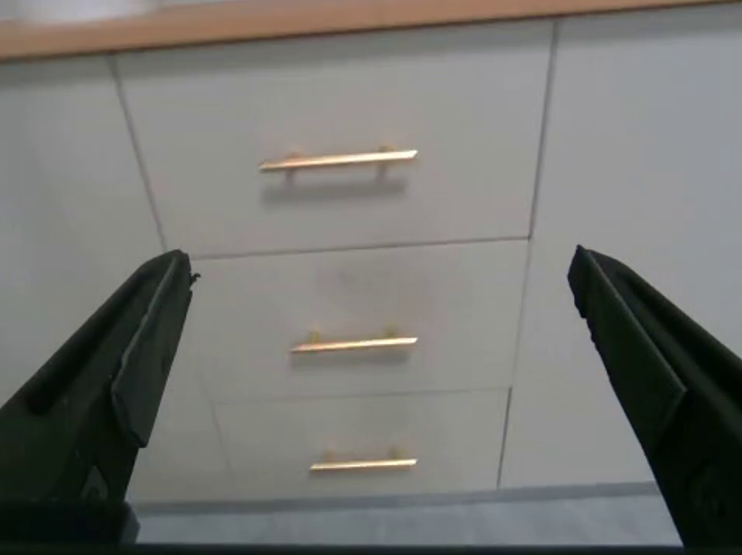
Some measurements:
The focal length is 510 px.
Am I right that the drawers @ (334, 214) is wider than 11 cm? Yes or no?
yes
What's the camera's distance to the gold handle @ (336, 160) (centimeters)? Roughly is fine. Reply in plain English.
The image puts the gold handle @ (336, 160) at a depth of 53 cm.
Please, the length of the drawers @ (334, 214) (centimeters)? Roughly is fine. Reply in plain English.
The span of the drawers @ (334, 214) along its longest direction is 42 cm.
